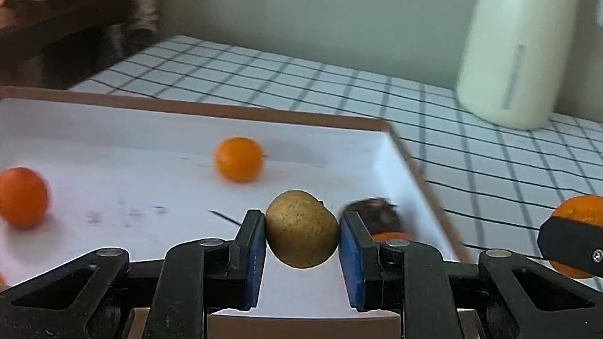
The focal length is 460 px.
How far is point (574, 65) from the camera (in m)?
0.607
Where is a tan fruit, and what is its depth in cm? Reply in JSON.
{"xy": [301, 230], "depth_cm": 13.4}
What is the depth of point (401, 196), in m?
0.328
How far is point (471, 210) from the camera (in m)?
0.356
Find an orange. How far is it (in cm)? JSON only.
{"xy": [20, 193], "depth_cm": 24.3}
